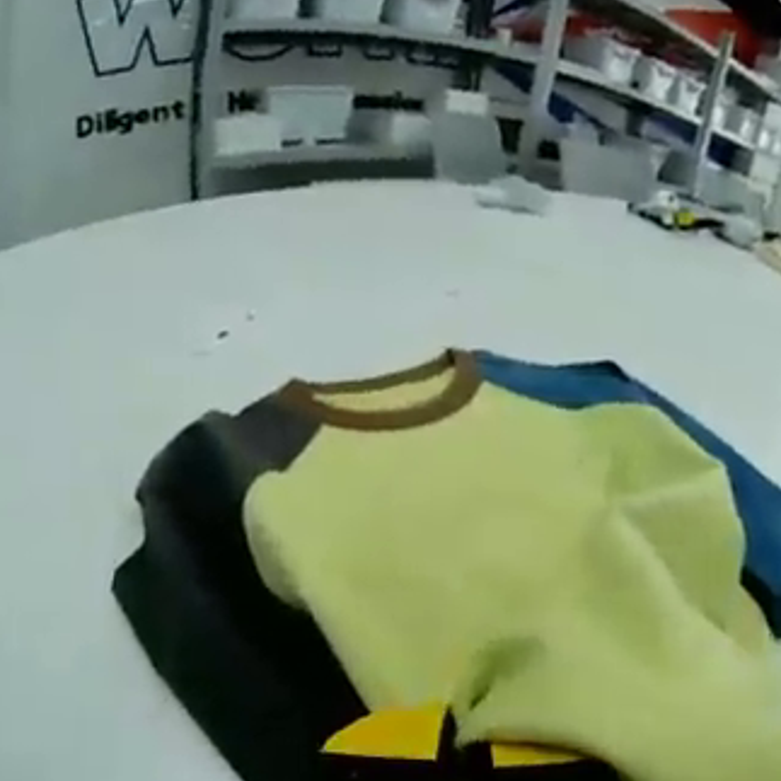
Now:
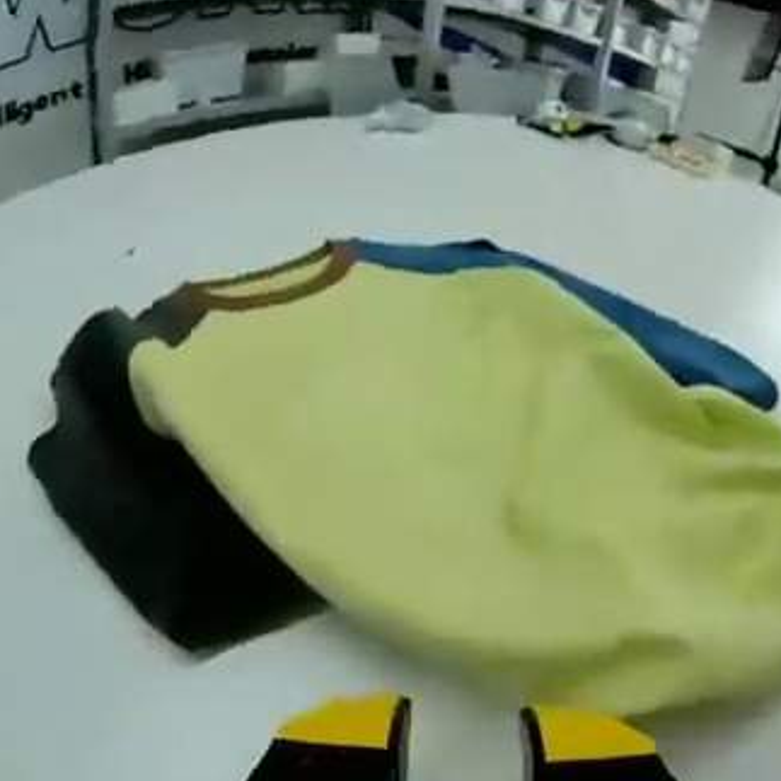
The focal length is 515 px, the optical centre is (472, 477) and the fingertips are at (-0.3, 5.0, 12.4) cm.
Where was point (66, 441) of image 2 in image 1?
[156, 573]
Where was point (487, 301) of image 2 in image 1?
[616, 446]
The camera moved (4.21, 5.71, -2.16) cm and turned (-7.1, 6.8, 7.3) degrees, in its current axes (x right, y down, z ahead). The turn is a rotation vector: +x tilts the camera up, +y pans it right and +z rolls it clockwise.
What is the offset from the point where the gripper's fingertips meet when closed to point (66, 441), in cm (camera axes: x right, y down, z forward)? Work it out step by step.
Match in image 1: (156, 573)
Lens distortion: too large to triangulate
Depth ≈ 19.0 cm
Right of the camera ≈ -19.5 cm
Down from the camera ≈ -1.7 cm
Offset = (right, down, depth) - fingertips = (-19.5, -1.7, 19.0) - (-0.3, 5.0, 12.4) = (-19.2, -6.7, 6.6) cm
Between the fingers? no
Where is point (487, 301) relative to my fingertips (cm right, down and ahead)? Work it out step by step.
Match in image 1: (616, 446)
Lens distortion: too large to triangulate
Depth ≈ 33.0 cm
Right of the camera ≈ 1.0 cm
Down from the camera ≈ -11.8 cm
Offset = (right, down, depth) - fingertips = (1.0, -11.8, 33.0) - (-0.3, 5.0, 12.4) = (1.3, -16.8, 20.6) cm
Between the fingers? no
